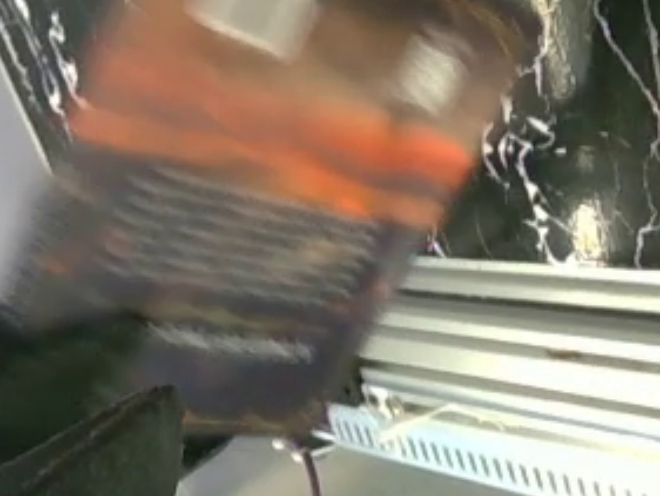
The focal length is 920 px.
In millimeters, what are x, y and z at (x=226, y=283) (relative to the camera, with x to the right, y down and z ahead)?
(-37, 13, 345)

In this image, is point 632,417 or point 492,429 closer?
point 632,417

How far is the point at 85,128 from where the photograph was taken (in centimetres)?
30.0

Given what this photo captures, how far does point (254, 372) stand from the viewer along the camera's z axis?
0.367m

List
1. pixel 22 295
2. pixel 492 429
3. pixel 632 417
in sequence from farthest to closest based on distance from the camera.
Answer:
pixel 492 429 > pixel 632 417 > pixel 22 295

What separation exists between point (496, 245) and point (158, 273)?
22.8 cm

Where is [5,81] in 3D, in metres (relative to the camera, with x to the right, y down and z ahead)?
(-0.269, -0.139, 0.818)

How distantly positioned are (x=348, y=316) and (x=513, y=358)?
19.1cm

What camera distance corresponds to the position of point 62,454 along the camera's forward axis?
0.117m

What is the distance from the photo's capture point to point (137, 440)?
133 mm

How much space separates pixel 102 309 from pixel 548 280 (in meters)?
0.252

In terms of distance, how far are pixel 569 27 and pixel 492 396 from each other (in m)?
0.245

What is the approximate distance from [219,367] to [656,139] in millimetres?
215

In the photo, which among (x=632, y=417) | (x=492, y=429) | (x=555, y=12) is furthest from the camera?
(x=492, y=429)

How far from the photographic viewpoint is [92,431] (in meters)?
0.128

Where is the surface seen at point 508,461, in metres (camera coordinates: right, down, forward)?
(0.115, 0.138, 0.578)

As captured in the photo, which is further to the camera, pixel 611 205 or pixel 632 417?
pixel 632 417

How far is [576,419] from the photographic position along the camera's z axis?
520 millimetres

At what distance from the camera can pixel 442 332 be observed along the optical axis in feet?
1.864

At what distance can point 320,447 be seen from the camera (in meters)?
0.738

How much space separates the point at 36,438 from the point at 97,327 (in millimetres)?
42

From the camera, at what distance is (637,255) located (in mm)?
437

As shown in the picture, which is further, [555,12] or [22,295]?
[555,12]
